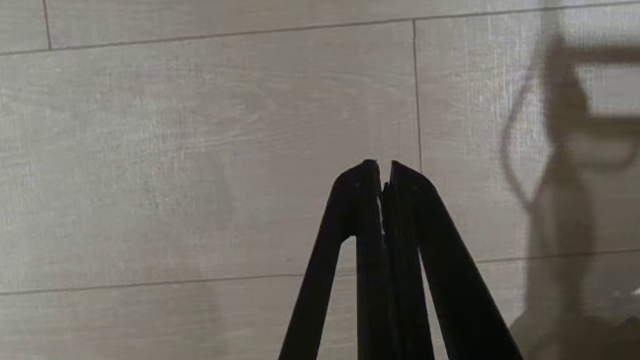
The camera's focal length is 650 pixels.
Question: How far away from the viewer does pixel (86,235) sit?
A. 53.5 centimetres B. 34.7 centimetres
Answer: A.

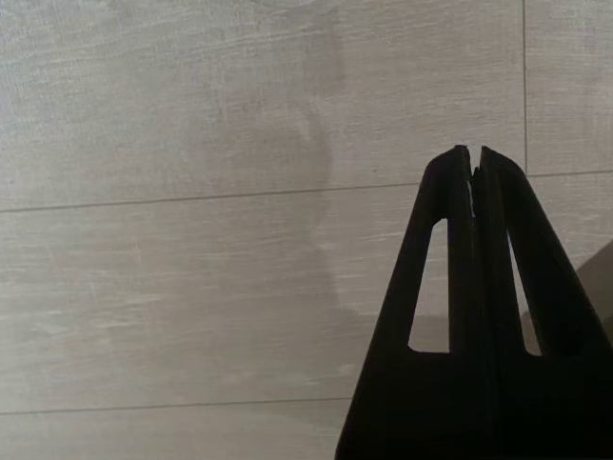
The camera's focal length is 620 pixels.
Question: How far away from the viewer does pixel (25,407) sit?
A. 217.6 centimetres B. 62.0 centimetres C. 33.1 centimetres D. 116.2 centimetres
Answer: B.

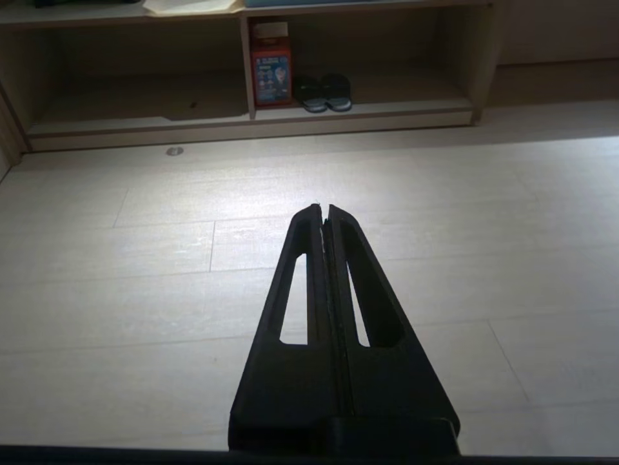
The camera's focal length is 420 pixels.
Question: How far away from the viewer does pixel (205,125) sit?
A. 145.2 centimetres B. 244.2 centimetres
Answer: A.

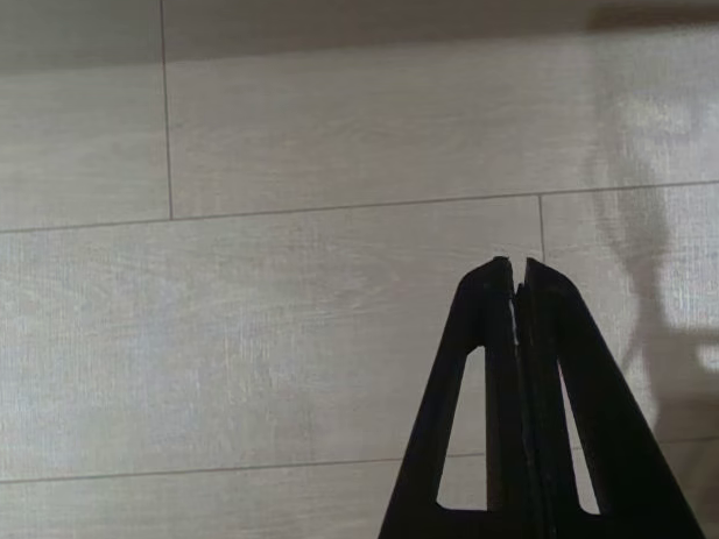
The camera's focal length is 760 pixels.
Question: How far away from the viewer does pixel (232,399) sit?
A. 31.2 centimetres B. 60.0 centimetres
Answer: B.

